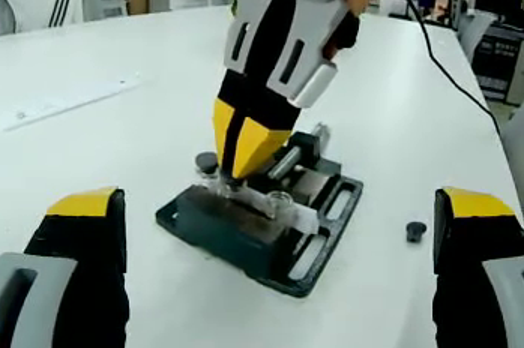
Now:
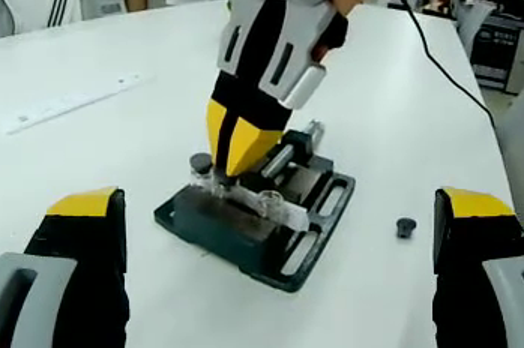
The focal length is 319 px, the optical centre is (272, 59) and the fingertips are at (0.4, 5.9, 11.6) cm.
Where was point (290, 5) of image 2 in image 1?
[301, 1]
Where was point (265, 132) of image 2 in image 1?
[273, 132]
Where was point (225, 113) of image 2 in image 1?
[233, 112]
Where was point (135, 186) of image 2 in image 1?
[135, 186]
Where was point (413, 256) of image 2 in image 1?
[420, 259]
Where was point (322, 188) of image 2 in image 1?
[329, 191]
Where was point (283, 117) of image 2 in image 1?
[291, 117]
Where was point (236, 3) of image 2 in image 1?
[243, 0]
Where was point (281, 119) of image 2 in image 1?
[290, 118]
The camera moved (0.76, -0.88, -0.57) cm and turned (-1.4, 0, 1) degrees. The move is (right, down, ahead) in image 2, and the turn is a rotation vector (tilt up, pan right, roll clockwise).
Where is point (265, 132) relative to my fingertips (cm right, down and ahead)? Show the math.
Same point in image 1: (273, 132)
Lens distortion: too large to triangulate
Estimated depth ≈ 20.0 cm
Right of the camera = (x − centre x) × depth ÷ focal length = (265 − 272) × 20.0 ÷ 319 = -0.4 cm
Down from the camera = (y − centre y) × depth ÷ focal length = (132 − 59) × 20.0 ÷ 319 = 4.6 cm
Offset = (right, down, depth) − fingertips = (-0.4, 4.6, 20.0) − (0.4, 5.9, 11.6) = (-0.8, -1.3, 8.4) cm
Between the fingers? no
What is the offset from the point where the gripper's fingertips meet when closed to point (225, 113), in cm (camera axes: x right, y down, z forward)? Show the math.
Same point in image 1: (233, 112)
Lens distortion: small
Corrected for the turn = (233, 112) rotated by (1.4, 0, -1) degrees = (234, 105)
Disparity in x = 234 − 225 = 9 px, too small to triangulate
Estimated depth ≈ 22.1 cm
Right of the camera = (x − centre x) × depth ÷ focal length = (225 − 272) × 22.1 ÷ 319 = -3.3 cm
Down from the camera = (y − centre y) × depth ÷ focal length = (113 − 59) × 22.1 ÷ 319 = 3.7 cm
Offset = (right, down, depth) − fingertips = (-3.3, 3.7, 22.1) − (0.4, 5.9, 11.6) = (-3.7, -2.2, 10.5) cm
Between the fingers? no
